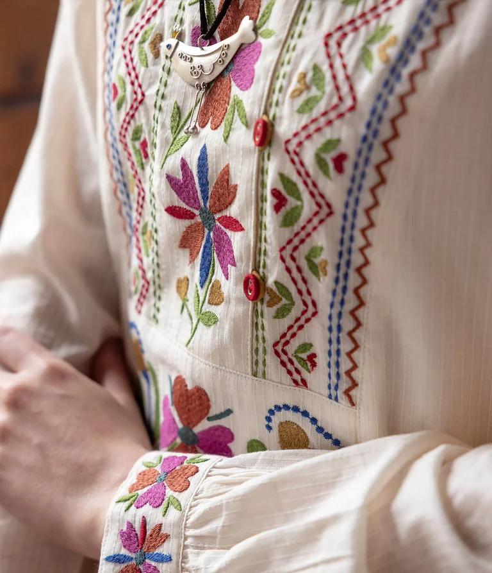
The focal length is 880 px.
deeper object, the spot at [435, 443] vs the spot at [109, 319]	The spot at [109, 319].
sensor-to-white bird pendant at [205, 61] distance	0.390 meters.
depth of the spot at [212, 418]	0.442 meters.
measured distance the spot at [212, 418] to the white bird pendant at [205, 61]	0.174 meters.
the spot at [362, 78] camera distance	0.339 meters.
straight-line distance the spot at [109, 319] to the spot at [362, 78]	0.254 meters.
